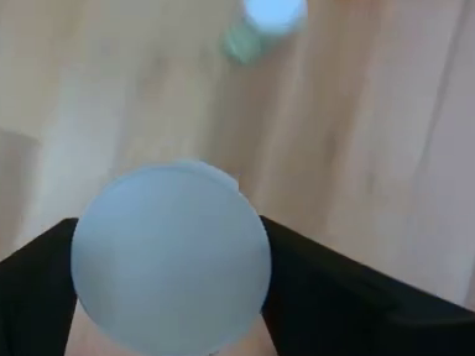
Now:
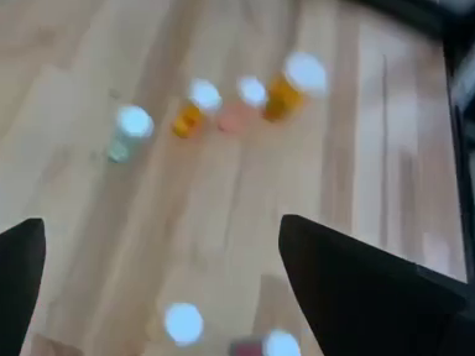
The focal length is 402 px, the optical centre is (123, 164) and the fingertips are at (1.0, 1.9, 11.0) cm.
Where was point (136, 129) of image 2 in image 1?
[274, 17]
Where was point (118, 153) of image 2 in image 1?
[243, 47]
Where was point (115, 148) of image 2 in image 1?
[238, 40]
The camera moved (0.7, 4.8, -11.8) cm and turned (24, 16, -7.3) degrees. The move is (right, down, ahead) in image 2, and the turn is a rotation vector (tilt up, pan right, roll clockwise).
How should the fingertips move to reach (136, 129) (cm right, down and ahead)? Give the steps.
Same point in image 1: (274, 17)
Lens distortion: small
Without the rotation = (274, 17) rotated by (-24, -16, 7.3) degrees = (155, 207)
Parallax in y = 207 - 129 = 78 px
Pixels from centre = 207 - 164 = 43 px
Depth = (focal length * move down - pixels from centre * move ahead) / parallax = (402 * 4.8 - 43 * (-11.8)) / 78 = (1929.6 - (-507.4)) / 78 = 2437 / 78 = 31.2 cm
Right of the camera = (x - centre x) * depth / focal length = (136 - 123) * 31.2 / 402 = 1.0 cm
Down from the camera = (y - centre y) * depth / focal length = (129 - 164) * 31.2 / 402 = -2.7 cm
From the fingertips = (right, down, depth) - fingertips = (1.0, -2.7, 31.2) - (1.0, 1.9, 11.0) = (0.0, -4.6, 20.2) cm
Is that point where the fingertips would close? no
